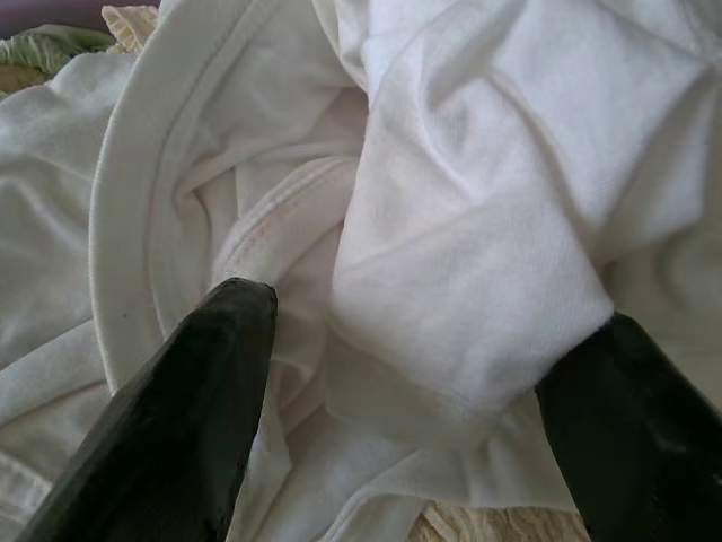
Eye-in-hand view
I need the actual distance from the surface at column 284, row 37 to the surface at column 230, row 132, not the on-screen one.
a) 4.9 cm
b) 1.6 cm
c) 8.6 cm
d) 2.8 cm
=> d
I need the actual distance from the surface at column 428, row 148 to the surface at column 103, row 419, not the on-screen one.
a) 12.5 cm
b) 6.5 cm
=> b
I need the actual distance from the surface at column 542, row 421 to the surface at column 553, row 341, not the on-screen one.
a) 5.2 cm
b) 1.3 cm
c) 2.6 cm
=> c
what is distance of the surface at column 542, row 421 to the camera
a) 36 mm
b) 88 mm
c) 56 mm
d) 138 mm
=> b
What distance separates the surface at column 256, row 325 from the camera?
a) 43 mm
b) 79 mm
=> b
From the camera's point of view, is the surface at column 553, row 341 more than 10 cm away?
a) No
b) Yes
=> a
